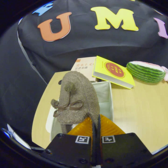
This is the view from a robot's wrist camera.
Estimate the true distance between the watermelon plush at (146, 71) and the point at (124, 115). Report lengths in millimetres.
317 mm.
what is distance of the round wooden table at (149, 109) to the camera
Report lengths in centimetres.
27.3 cm.
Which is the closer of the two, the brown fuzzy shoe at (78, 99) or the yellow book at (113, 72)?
The brown fuzzy shoe.
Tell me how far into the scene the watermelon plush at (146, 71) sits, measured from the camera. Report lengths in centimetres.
33.9 cm.
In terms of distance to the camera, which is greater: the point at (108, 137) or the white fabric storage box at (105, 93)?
The white fabric storage box at (105, 93).
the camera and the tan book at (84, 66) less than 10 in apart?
No.
